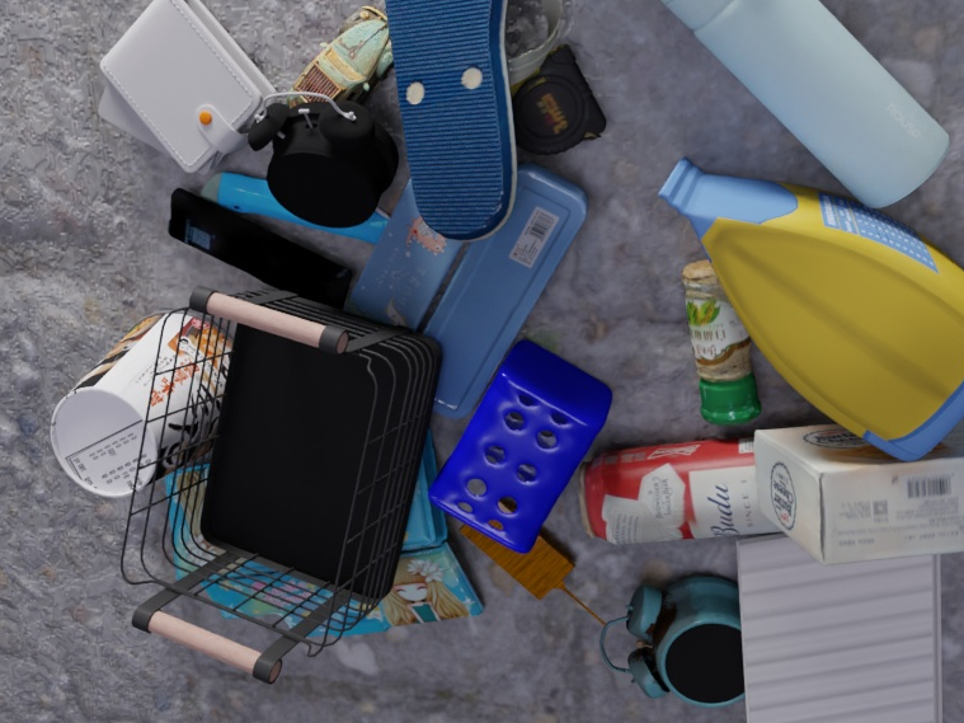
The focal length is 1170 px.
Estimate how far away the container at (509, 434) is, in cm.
83.2
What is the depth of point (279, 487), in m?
0.743
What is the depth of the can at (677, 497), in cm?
81.3
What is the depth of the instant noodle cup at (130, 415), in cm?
88.8
